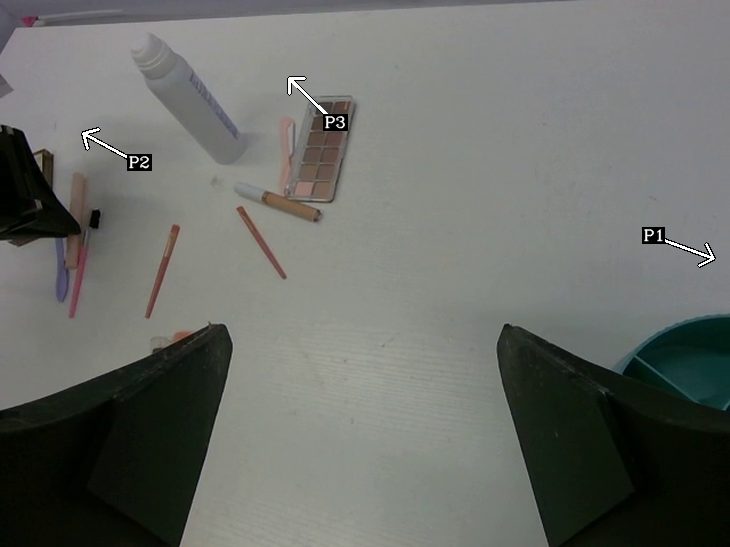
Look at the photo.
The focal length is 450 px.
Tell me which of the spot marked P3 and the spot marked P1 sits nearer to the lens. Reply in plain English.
Between the spot marked P3 and the spot marked P1, the one more in the foreground is the spot marked P1.
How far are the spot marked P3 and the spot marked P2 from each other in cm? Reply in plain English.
In the real scene, the spot marked P3 and the spot marked P2 are separated by 29.1 cm, point to point.
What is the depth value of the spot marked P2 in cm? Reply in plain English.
The range from the camera to the spot marked P2 is 59.1 cm.
